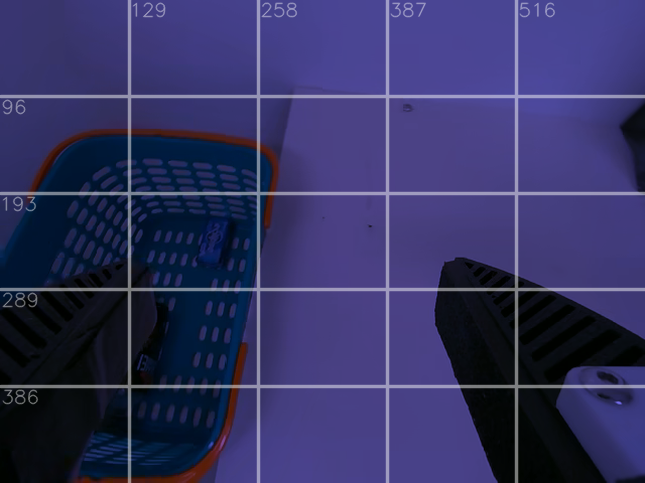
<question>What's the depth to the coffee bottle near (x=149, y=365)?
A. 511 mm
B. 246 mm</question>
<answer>A</answer>
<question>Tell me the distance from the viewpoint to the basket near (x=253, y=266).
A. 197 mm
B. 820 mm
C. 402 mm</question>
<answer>C</answer>
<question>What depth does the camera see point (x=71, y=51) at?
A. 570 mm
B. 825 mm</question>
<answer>A</answer>
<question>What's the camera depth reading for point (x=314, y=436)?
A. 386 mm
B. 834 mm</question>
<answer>A</answer>
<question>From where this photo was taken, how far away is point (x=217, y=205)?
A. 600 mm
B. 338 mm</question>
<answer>A</answer>
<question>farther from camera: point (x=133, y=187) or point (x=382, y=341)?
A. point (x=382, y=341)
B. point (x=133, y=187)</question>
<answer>B</answer>
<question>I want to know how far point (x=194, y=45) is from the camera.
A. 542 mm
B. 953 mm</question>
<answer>A</answer>
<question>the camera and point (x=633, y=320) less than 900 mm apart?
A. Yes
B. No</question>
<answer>A</answer>
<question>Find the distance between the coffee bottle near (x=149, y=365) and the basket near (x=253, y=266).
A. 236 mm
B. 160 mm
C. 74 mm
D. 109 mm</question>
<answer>A</answer>
